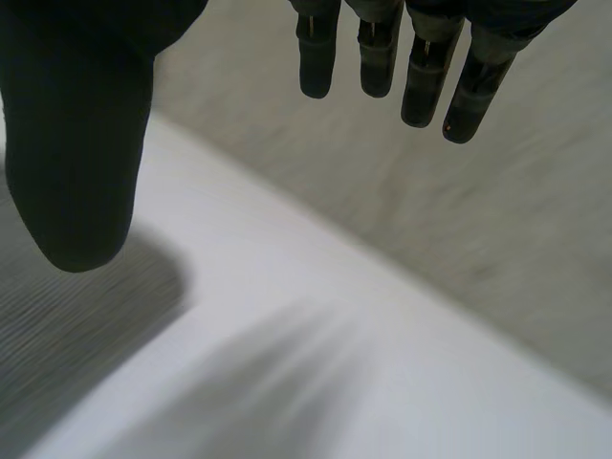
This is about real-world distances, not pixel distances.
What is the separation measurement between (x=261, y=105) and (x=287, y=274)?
41.9cm

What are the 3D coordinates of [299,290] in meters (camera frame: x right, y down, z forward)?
(-0.003, 0.069, 0.407)

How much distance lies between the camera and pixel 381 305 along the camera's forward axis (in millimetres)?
438

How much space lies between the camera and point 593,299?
1.644 feet

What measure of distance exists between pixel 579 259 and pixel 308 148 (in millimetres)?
447

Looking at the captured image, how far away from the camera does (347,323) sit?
38.0 cm

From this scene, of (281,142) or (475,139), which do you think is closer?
(475,139)

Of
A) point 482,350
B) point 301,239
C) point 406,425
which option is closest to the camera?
point 406,425

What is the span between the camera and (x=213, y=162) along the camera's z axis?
2.127ft

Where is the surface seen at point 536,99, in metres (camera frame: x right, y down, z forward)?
(0.316, -0.171, 0.503)

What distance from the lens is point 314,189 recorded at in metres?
0.689

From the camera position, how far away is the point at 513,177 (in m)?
0.529

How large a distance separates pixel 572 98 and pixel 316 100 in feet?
1.237

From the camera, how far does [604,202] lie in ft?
1.578

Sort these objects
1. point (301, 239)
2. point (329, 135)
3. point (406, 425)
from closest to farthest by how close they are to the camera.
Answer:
1. point (406, 425)
2. point (301, 239)
3. point (329, 135)

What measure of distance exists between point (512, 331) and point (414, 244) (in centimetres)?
18.5

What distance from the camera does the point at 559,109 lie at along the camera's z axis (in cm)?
49.2

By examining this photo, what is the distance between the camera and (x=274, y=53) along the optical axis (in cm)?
69.5

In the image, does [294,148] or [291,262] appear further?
[294,148]

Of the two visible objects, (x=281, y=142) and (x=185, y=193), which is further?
(x=281, y=142)

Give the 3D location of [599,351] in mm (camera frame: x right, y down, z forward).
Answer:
(402, 169, 505)

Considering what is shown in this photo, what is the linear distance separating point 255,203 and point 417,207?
0.256 metres

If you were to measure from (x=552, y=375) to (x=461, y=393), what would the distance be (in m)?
0.191
